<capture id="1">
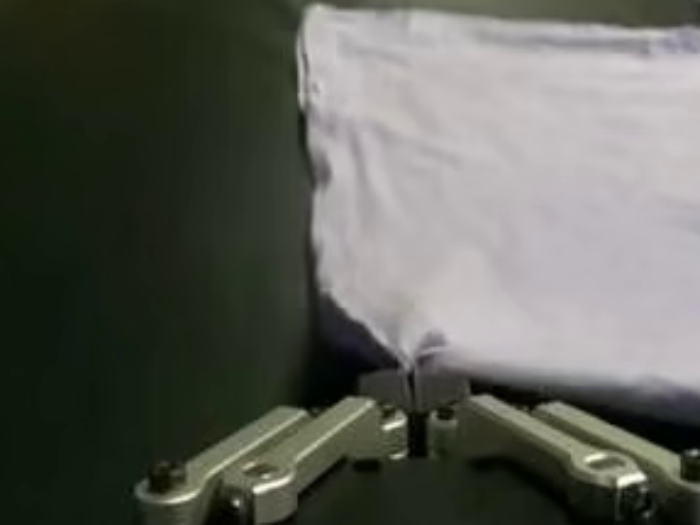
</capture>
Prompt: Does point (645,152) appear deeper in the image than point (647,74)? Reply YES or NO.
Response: NO

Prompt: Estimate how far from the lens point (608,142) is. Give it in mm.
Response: roughly 449 mm

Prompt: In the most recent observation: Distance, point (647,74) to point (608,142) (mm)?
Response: roughly 101 mm

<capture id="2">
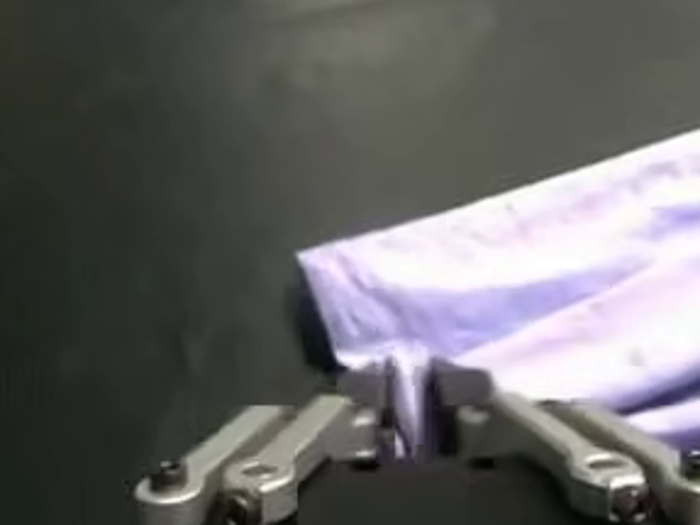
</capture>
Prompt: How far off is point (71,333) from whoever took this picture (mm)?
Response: roughly 277 mm

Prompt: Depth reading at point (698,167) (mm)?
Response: roughly 279 mm

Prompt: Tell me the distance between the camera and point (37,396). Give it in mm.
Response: roughly 262 mm

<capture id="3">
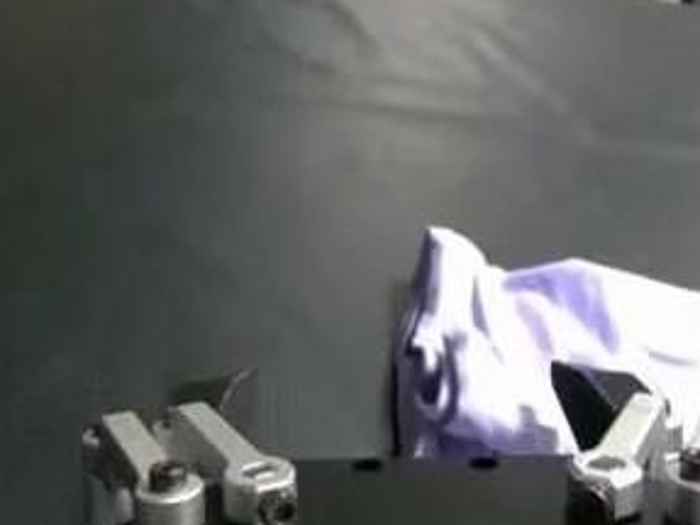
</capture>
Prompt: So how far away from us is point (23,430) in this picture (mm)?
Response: roughly 224 mm

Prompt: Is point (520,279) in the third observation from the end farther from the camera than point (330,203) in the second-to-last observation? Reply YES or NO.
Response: YES

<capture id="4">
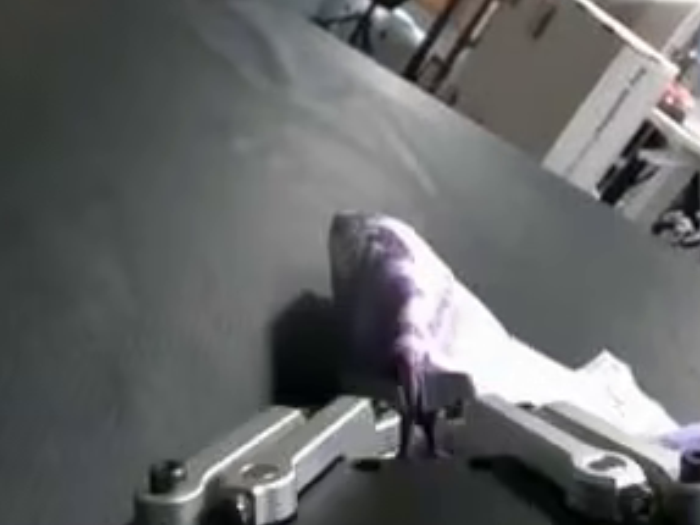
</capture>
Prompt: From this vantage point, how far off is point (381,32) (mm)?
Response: roughly 3601 mm

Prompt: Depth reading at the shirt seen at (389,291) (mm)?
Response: roughly 260 mm

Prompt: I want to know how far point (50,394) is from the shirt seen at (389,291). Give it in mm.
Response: roughly 110 mm

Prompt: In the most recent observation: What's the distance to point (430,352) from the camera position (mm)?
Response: roughly 254 mm

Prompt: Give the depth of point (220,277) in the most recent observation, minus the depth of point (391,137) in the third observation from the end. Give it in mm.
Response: -63 mm

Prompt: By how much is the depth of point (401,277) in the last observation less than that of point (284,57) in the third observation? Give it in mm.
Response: 140 mm

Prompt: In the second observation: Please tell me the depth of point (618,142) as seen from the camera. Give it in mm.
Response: roughly 310 mm

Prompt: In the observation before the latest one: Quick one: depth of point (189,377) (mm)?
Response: roughly 246 mm

